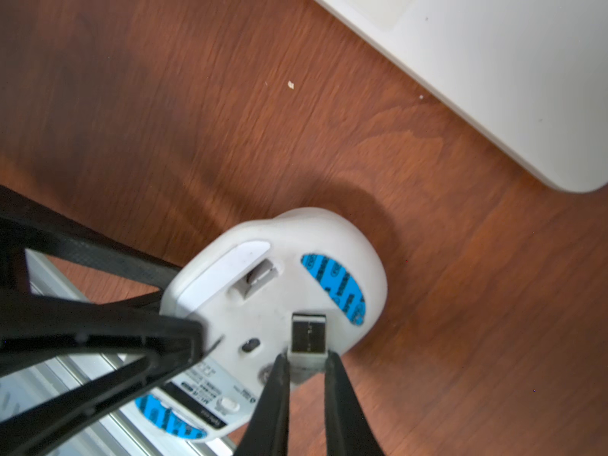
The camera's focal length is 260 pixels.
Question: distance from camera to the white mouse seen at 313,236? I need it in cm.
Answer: 8.9 cm

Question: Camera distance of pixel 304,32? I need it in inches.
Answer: 4.4 in

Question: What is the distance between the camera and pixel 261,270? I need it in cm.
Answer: 9.4 cm

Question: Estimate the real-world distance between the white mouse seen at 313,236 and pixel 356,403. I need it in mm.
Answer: 48 mm

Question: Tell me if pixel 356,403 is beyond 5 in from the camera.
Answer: Nope

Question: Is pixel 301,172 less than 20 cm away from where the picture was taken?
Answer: Yep

